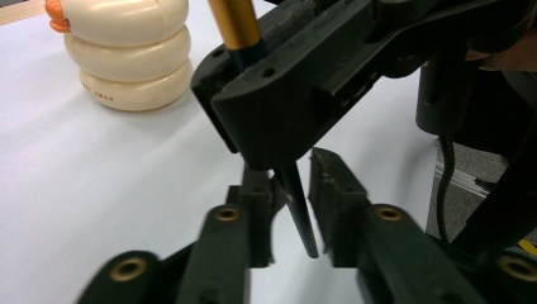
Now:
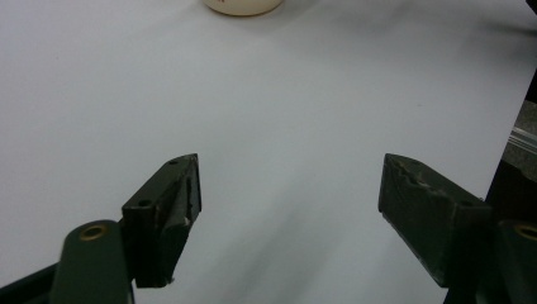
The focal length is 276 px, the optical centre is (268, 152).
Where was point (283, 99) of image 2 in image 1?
[181, 232]
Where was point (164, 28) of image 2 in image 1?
[31, 133]
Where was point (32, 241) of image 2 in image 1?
out of view
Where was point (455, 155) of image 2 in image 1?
hidden
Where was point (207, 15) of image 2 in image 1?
[94, 110]
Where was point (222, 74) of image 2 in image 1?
[105, 200]
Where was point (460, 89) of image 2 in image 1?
[374, 191]
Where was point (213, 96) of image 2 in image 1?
[88, 240]
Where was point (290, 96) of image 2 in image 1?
[190, 227]
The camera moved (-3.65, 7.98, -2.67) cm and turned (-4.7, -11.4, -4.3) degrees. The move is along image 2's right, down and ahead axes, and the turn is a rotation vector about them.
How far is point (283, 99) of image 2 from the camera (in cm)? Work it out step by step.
Match in image 1: (181, 232)
Lens distortion: small
Corrected for the turn = (181, 232) rotated by (4.7, 11.4, 4.3) degrees = (235, 201)
Disparity in y = 201 − 99 = 102 px
Pixels from centre = 201 − 152 = 49 px
Depth = (focal length × move down − pixels from centre × move ahead) / disparity = (276 × 7.98 − 49 × (-2.67)) / 102 = (2202.48 − (-130.83)) / 102 = 2333.31 / 102 = 22.9 cm
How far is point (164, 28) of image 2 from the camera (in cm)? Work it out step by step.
Match in image 1: (31, 133)
Lens distortion: small
Corrected for the turn = (31, 133) rotated by (4.7, 11.4, 4.3) degrees = (114, 100)
Disparity in y = 100 − 28 = 72 px
Pixels from centre = 100 − 152 = -52 px
Depth = (focal length × move down − pixels from centre × move ahead) / disparity = (276 × 7.98 − (-52) × (-2.67)) / 72 = (2202.48 − 138.84) / 72 = 2063.64 / 72 = 28.7 cm
